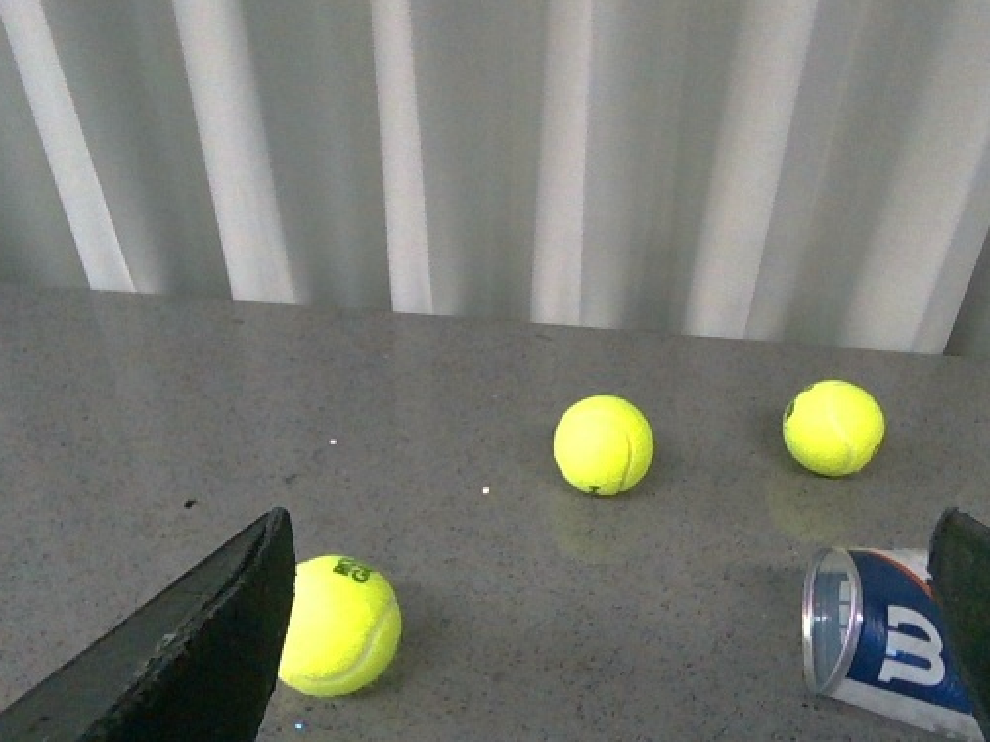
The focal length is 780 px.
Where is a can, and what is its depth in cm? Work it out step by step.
Position in the image: (873, 627)
Opposite edges: (893, 551), (893, 717)
Size in pixels = 717 − 551 = 166 px
Physical size ≈ 8.2 cm
Distance from the camera = focal length × physical size ÷ size in pixels = 780 × 8.2 ÷ 166 = 38.5 cm
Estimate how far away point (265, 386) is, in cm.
62.3
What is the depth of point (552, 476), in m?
0.547
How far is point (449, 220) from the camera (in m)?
0.696
